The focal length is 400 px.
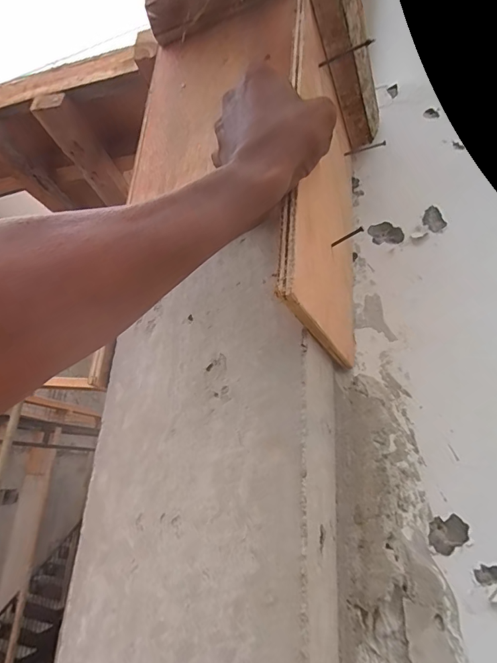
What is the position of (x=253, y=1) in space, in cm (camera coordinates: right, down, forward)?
(0.6, -35.6, 42.4)

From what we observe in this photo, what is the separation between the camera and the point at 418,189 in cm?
45.3

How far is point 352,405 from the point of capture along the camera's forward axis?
1.194 feet

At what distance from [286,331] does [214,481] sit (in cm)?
12.1

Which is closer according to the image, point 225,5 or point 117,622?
point 117,622

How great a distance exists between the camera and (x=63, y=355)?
17.9 centimetres

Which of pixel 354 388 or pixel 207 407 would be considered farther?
pixel 354 388

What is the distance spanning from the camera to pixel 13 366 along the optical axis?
0.542 ft

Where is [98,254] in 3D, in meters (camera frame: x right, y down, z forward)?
(-0.067, -0.034, 0.175)

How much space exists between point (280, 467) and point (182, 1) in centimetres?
51.1

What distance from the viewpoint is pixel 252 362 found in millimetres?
308

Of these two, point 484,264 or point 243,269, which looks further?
point 484,264

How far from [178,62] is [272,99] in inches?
11.48

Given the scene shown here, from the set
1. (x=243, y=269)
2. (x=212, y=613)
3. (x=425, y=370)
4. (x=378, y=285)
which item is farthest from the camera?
(x=378, y=285)

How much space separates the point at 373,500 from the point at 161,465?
0.176 metres

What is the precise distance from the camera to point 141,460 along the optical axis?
0.316 m

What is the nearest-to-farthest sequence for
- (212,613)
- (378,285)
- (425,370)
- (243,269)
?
1. (212,613)
2. (243,269)
3. (425,370)
4. (378,285)

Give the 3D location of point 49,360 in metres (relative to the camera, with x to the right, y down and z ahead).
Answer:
(-0.088, 0.013, 0.175)

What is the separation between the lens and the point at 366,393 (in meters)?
0.363

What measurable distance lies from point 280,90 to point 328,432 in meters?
0.257

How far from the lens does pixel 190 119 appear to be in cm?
41.9

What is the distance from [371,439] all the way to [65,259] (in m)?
0.289

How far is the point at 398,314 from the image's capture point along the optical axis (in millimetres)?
410
